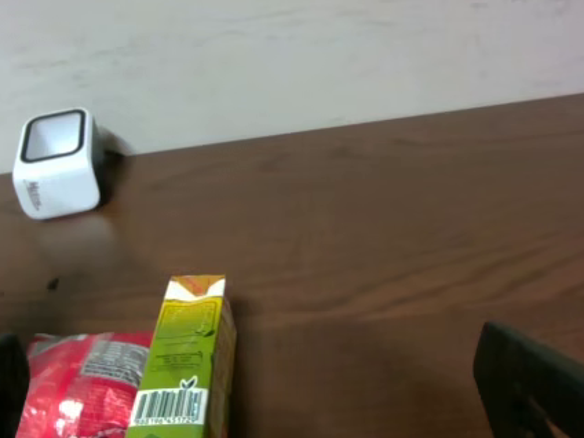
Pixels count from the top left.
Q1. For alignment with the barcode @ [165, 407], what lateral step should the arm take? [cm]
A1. left by 3.7

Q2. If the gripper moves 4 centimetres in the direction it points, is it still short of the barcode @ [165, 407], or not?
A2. yes

